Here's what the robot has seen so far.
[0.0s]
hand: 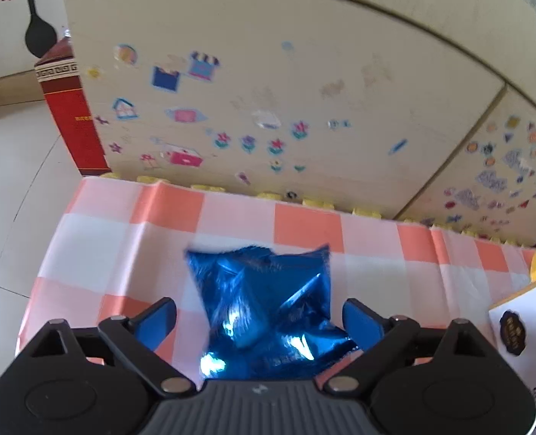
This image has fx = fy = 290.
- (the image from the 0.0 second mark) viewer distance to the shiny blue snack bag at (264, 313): 12.1 cm
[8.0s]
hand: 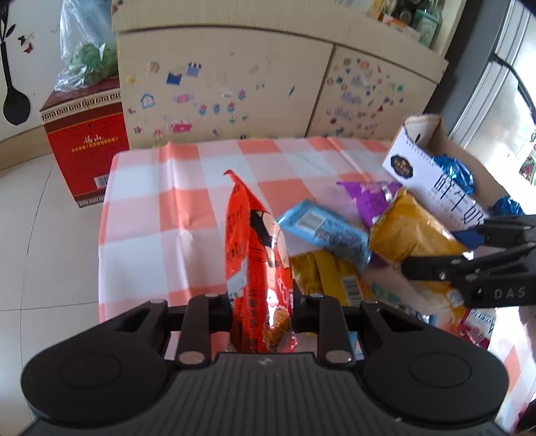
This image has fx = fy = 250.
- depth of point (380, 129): 41.3 cm
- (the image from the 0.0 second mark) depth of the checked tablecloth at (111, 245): 17.5 cm
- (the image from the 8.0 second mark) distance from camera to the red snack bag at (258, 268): 9.6 cm
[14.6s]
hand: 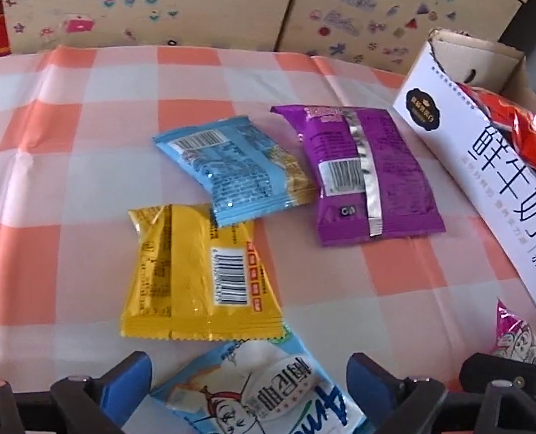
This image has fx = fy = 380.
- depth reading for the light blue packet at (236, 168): 20.2 cm
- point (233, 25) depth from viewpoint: 32.9 cm
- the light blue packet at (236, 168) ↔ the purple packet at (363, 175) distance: 7.4 cm
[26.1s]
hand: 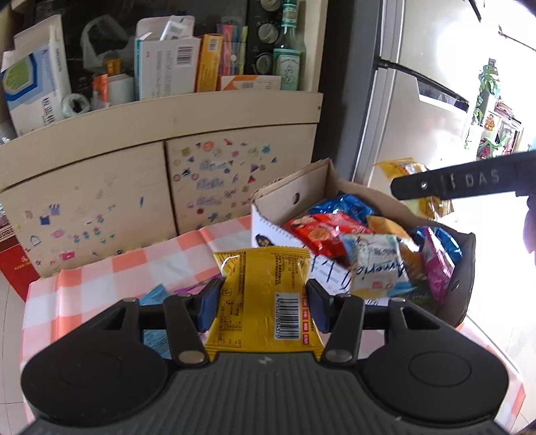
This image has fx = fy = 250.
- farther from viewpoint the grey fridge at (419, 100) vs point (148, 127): the grey fridge at (419, 100)
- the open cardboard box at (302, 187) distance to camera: 38.6 cm
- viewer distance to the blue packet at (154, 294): 26.6 cm
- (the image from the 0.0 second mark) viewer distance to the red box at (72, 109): 34.8 cm
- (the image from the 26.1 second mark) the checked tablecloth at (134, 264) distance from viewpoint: 32.1 cm
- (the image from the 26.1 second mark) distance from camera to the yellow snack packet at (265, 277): 13.8 cm
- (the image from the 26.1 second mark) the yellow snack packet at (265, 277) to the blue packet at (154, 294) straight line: 19.0 cm
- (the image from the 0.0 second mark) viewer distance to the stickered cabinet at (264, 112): 16.6 cm
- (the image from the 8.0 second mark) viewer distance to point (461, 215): 25.0 cm
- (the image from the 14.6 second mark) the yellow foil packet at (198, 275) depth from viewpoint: 16.1 cm
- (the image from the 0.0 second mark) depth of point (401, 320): 8.8 cm
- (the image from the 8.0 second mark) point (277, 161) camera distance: 30.9 cm
